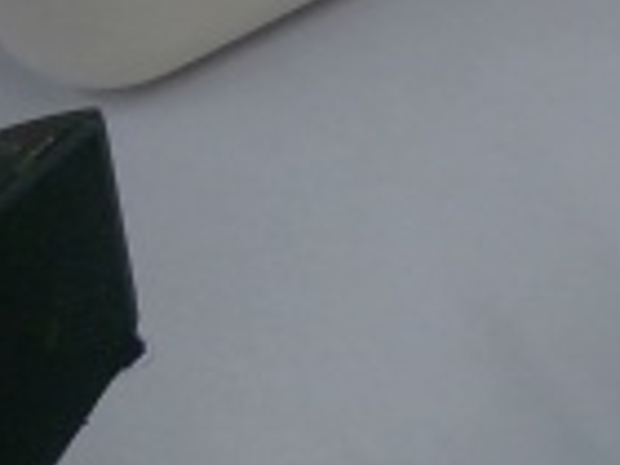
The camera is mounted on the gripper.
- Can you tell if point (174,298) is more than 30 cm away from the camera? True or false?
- false
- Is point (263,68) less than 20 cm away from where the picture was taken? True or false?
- false
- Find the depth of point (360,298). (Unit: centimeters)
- 22.9 cm
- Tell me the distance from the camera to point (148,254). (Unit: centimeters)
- 25.1 cm
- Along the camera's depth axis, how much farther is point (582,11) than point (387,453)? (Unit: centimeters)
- 5.5 cm
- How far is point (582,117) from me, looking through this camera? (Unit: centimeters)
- 24.2 cm
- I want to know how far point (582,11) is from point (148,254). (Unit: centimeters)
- 13.4 cm
